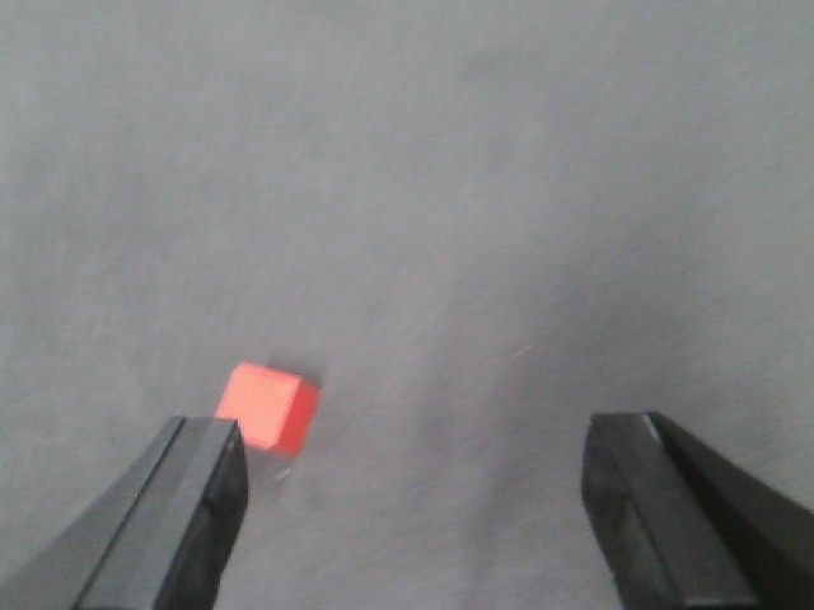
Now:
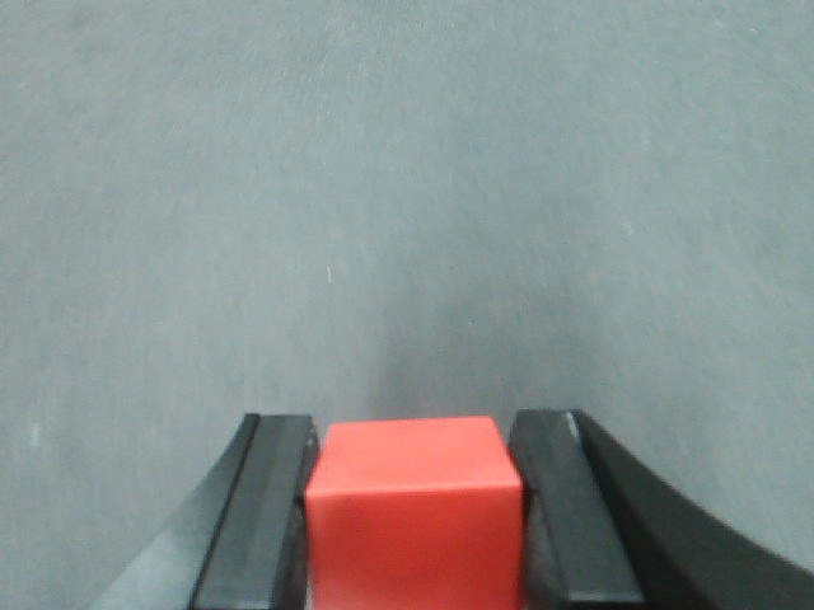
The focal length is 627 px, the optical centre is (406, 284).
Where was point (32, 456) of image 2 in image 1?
[285, 486]
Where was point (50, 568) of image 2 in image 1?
[302, 583]
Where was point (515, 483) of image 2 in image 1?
moved
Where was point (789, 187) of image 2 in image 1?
out of view
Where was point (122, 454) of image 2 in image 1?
[356, 491]
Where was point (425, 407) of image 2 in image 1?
hidden
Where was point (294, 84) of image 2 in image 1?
[492, 165]
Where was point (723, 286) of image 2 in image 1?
out of view
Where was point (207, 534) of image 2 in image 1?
on the gripper
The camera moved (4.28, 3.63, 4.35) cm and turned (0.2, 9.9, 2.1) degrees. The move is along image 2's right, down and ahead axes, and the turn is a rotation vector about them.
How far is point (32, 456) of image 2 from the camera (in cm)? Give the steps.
In image 1: (285, 486)
Lens distortion: small
Without the rotation = (285, 486) rotated by (-0.2, -9.9, -2.1) degrees = (175, 505)
Disparity in x = 175 - 32 = 143 px
Pixels from centre = 175 - 406 = -231 px
Depth = (focal length * move right - pixels from centre * move ahead) / disparity = (627 * 4.28 - (-231) * 4.35) / 143 = (2683.56 - (-1004.85)) / 143 = 3688.41 / 143 = 25.8 cm
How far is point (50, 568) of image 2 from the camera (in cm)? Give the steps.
In image 1: (302, 583)
Lens distortion: small
Without the rotation = (302, 583) rotated by (-0.2, -9.9, -2.1) degrees = (198, 605)
Disparity in x = 198 - 50 = 148 px
Pixels from centre = 198 - 406 = -208 px
Depth = (focal length * move right - pixels from centre * move ahead) / disparity = (627 * 4.28 - (-208) * 4.35) / 148 = (2683.56 - (-904.8)) / 148 = 3588.36 / 148 = 24.2 cm
